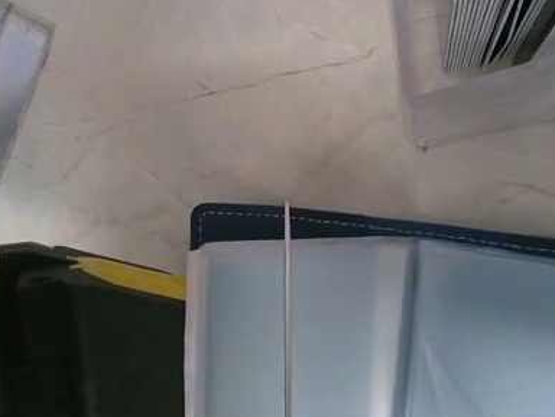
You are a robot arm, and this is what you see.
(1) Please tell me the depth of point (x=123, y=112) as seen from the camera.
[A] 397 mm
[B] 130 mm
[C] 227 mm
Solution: C
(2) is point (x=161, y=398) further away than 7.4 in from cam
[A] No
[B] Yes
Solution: A
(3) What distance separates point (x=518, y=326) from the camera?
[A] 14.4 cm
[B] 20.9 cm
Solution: A
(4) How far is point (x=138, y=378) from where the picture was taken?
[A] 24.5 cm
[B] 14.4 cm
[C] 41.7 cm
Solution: B
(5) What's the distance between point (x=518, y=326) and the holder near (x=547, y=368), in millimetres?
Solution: 12 mm
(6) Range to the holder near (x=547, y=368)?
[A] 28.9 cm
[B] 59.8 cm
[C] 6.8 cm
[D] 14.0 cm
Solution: D
